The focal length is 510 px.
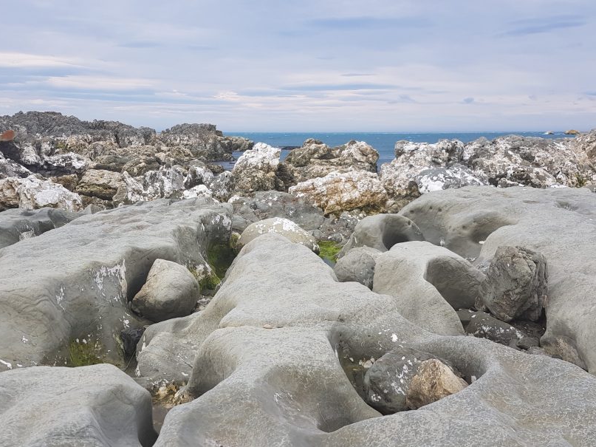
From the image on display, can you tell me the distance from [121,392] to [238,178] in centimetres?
2829

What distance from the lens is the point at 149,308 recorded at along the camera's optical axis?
1252cm

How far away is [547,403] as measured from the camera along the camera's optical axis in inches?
246

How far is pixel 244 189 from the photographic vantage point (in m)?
33.7

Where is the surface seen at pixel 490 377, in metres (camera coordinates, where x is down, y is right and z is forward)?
(1.95, 2.43, 6.67)

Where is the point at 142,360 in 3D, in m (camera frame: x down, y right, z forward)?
(2.73, -3.12, 10.09)

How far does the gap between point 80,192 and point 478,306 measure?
2692 centimetres

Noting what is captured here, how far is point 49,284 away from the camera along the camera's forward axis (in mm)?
10737

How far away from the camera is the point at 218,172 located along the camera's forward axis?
58744 mm

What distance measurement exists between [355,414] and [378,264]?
704 cm

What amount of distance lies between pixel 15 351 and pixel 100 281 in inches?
106

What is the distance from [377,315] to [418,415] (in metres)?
3.47

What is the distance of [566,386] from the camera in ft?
21.2

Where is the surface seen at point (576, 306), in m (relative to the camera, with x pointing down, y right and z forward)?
(1.67, 5.61, 10.72)

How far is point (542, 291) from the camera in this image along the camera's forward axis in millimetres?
11923

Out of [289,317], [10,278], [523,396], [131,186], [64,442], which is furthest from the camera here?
[131,186]

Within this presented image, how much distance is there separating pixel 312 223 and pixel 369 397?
59.8ft

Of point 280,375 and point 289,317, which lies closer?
point 280,375

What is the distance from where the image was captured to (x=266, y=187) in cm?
3459

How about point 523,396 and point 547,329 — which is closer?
point 523,396

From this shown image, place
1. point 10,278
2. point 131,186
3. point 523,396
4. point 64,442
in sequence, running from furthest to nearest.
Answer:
point 131,186 → point 10,278 → point 523,396 → point 64,442

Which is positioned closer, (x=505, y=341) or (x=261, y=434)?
(x=261, y=434)

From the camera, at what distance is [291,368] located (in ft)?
22.9
